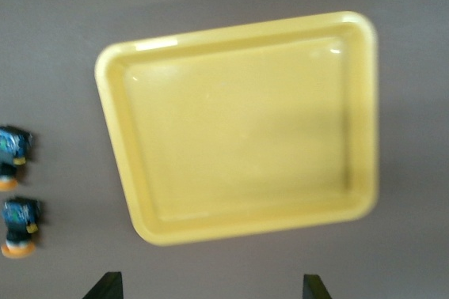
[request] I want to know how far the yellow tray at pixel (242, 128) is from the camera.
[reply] 40.8 centimeters.
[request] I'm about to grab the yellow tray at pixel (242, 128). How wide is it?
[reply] 33.6 centimeters.
